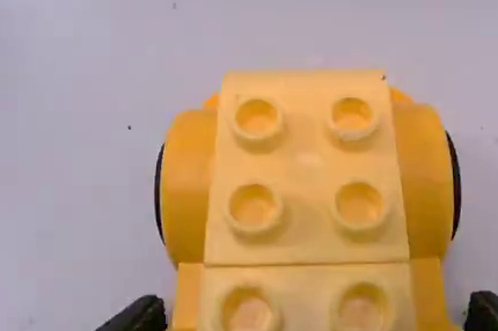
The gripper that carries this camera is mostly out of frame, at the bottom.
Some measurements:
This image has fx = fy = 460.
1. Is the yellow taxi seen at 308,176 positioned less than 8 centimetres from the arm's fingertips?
yes
